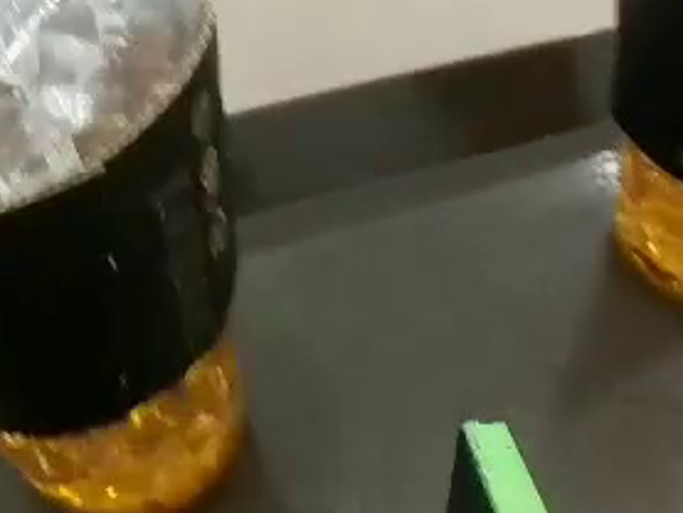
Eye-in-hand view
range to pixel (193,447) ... 187 mm
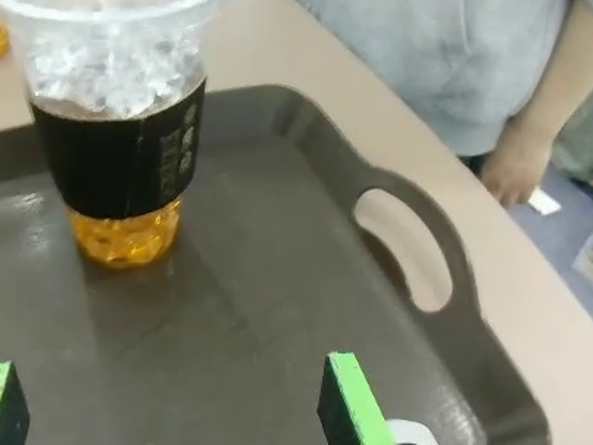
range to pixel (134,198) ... 217 mm
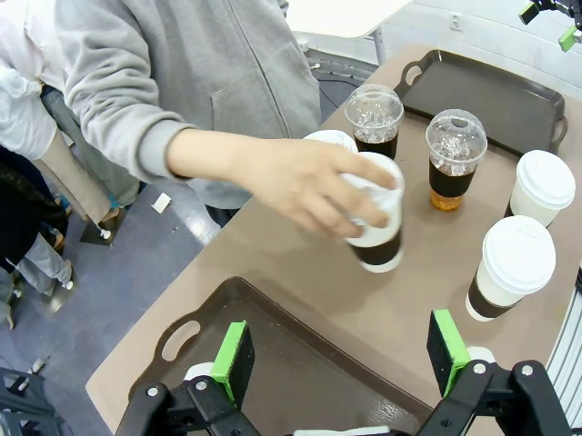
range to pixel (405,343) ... 423 mm
